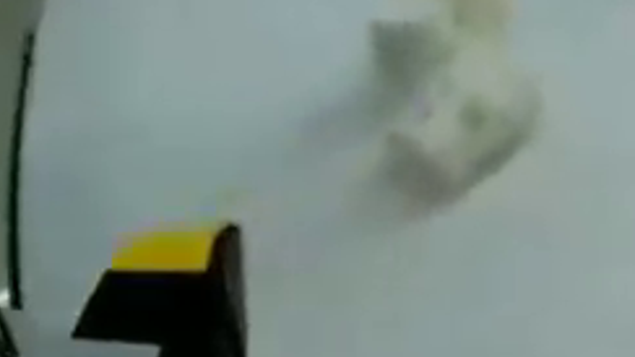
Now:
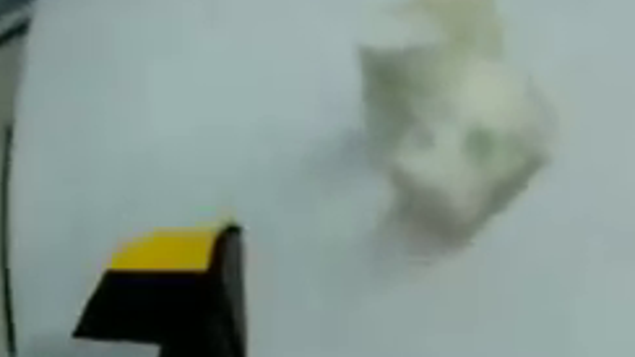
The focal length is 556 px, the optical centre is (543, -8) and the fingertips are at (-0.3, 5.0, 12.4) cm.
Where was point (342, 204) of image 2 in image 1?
[341, 165]
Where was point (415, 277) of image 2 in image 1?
[402, 239]
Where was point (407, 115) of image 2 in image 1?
[409, 87]
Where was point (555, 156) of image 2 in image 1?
[539, 135]
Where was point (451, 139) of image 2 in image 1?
[447, 112]
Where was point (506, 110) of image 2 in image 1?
[499, 89]
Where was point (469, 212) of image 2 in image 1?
[457, 180]
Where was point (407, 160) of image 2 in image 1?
[405, 128]
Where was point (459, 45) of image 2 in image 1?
[464, 26]
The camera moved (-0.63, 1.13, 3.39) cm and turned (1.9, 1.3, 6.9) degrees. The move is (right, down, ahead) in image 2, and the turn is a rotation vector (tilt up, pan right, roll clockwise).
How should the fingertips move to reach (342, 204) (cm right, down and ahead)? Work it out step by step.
Same point in image 1: (341, 165)
Lens distortion: too large to triangulate
Depth by eye ≈ 31.3 cm
Right of the camera ≈ -12.6 cm
Down from the camera ≈ 13.3 cm
From the fingertips = (right, down, depth) - fingertips = (-12.6, 13.3, 31.3) - (-0.3, 5.0, 12.4) = (-12.3, 8.3, 18.9) cm
Would the fingertips close on that exact spot? no
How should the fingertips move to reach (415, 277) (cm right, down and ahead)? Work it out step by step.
Same point in image 1: (402, 239)
Lens distortion: too large to triangulate
Depth by eye ≈ 26.5 cm
Right of the camera ≈ -6.9 cm
Down from the camera ≈ 15.3 cm
From the fingertips = (right, down, depth) - fingertips = (-6.9, 15.3, 26.5) - (-0.3, 5.0, 12.4) = (-6.6, 10.3, 14.1) cm
Would the fingertips close on that exact spot? no
